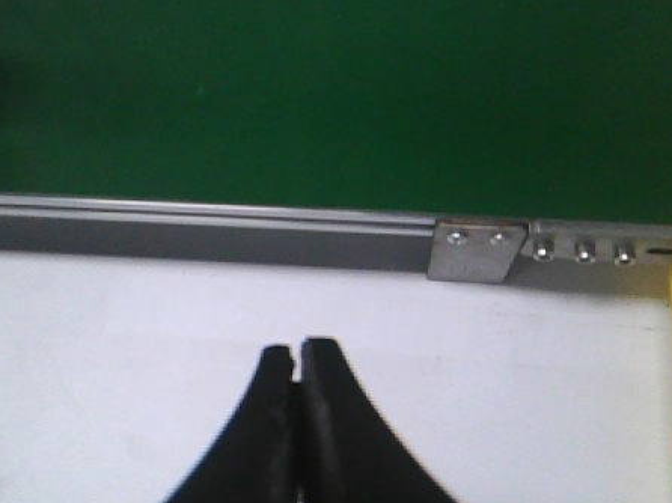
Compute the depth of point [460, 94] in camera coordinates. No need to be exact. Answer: 29 cm
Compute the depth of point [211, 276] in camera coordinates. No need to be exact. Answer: 34 cm
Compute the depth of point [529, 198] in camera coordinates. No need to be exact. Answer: 27 cm
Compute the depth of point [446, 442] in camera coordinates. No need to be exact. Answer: 31 cm
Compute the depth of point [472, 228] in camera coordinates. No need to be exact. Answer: 27 cm
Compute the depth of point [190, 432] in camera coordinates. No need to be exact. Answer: 32 cm
